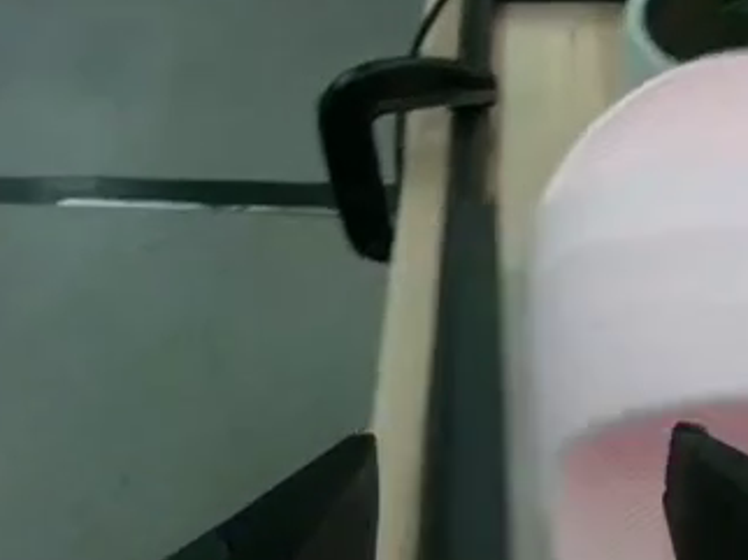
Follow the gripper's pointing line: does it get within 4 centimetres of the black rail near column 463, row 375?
nope
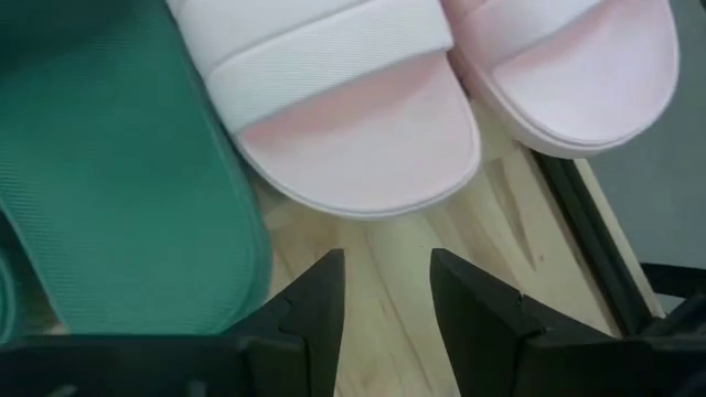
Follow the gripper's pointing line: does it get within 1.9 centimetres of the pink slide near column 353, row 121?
nope
